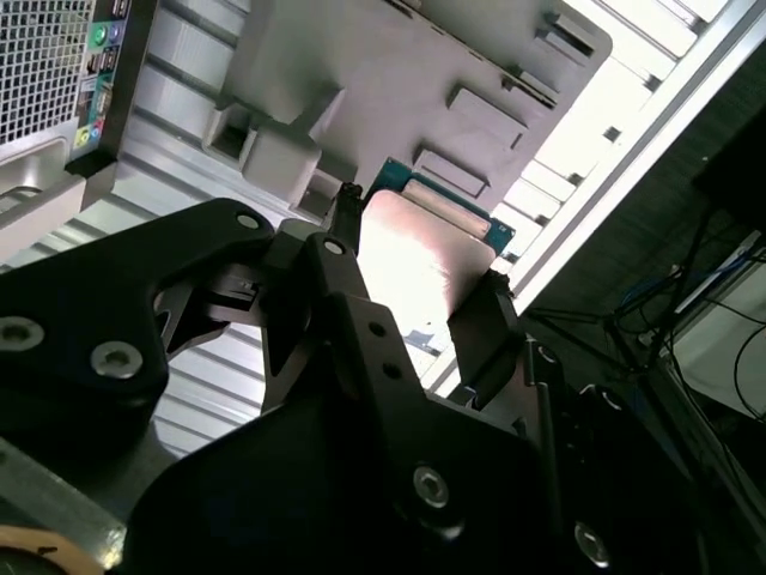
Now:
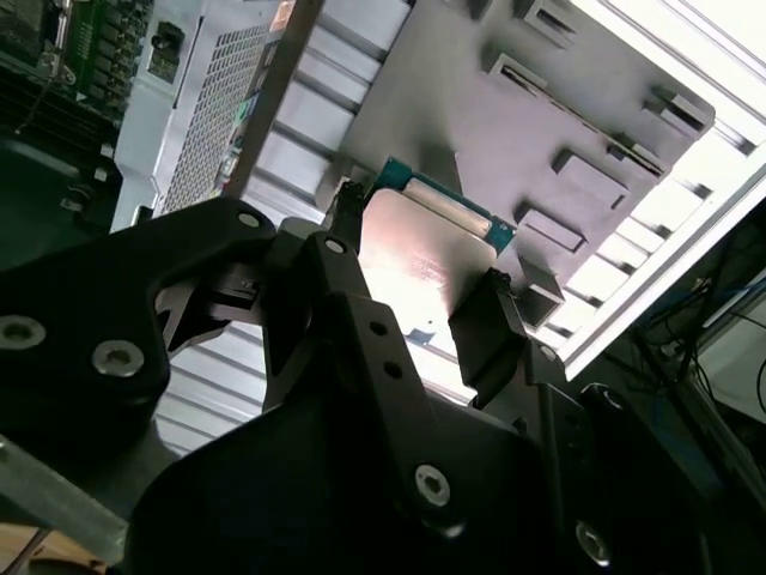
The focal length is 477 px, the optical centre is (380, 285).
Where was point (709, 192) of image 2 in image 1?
[617, 133]
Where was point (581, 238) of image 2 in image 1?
[483, 183]
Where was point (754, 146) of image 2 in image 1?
[660, 82]
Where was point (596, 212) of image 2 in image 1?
[498, 154]
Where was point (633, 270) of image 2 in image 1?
[547, 221]
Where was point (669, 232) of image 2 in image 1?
[580, 179]
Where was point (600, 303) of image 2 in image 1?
[516, 259]
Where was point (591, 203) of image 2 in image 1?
[491, 144]
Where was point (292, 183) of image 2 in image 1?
[179, 127]
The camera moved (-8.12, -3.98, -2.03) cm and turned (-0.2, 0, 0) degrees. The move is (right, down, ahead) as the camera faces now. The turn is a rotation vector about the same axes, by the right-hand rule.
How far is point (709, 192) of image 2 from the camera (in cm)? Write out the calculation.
In image 1: (617, 133)
Lens distortion: small
Corrected for the turn = (617, 133) rotated by (0.2, 0, 0) degrees = (617, 131)
Parallax in x = 617 - 709 = -92 px
Pixels from centre = 617 - 380 = 237 px
Depth = (focal length * move right - pixels from centre * move ahead) / parallax = (477 * (-8.12) - 237 * (-2.03)) / (-92) = (-3873.24 - (-481.11)) / (-92) = -3392.13 / (-92) = 36.9 cm
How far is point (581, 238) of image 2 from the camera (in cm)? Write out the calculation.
In image 1: (483, 183)
Lens distortion: small
Corrected for the turn = (483, 183) rotated by (0.2, 0, 0) degrees = (483, 181)
Parallax in x = 483 - 581 = -98 px
Pixels from centre = 483 - 380 = 103 px
Depth = (focal length * move right - pixels from centre * move ahead) / parallax = (477 * (-8.12) - 103 * (-2.03)) / (-98) = (-3873.24 - (-209.09)) / (-98) = -3664.15 / (-98) = 37.4 cm
